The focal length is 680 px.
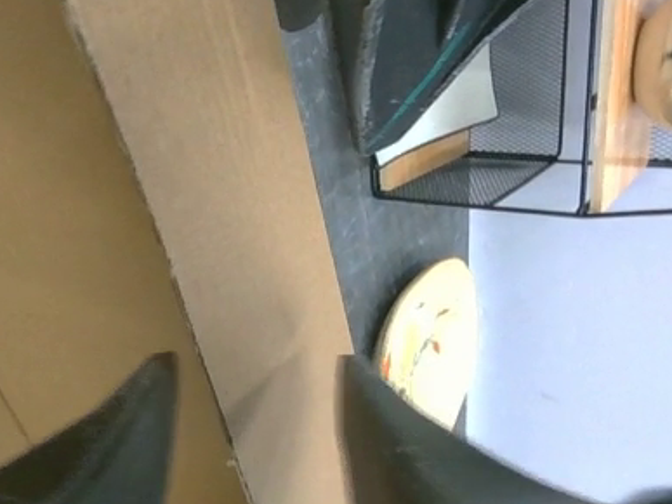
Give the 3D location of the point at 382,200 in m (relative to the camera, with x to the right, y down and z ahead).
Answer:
(0.035, -0.040, 0.538)

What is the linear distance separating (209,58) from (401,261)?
1.606ft

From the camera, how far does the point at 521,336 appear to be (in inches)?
30.28

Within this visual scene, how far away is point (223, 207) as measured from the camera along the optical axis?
132 millimetres

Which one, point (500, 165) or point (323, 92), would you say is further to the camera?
point (500, 165)

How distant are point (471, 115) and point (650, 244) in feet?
0.73

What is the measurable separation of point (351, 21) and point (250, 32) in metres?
0.02

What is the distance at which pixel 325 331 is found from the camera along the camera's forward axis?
173 millimetres

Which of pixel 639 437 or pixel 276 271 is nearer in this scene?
pixel 276 271

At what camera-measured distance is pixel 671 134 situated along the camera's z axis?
1.872 feet

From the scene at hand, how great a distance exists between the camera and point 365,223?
54.0 centimetres

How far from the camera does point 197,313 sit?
0.423 feet

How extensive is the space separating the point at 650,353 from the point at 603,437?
115mm

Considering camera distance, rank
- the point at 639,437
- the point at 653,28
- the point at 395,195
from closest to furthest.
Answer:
the point at 653,28
the point at 395,195
the point at 639,437

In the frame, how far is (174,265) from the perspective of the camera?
122mm

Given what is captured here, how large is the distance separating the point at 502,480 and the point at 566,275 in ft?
2.21

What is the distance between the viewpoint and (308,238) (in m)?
0.16

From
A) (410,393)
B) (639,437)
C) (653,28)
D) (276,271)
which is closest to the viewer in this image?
(276,271)

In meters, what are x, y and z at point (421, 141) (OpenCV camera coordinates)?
(0.064, -0.084, 0.531)

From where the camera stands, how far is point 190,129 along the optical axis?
12.1cm

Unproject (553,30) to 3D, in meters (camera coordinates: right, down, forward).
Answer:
(0.181, -0.187, 0.598)

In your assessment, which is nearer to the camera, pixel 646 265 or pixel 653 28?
pixel 653 28

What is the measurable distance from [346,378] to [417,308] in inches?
19.47
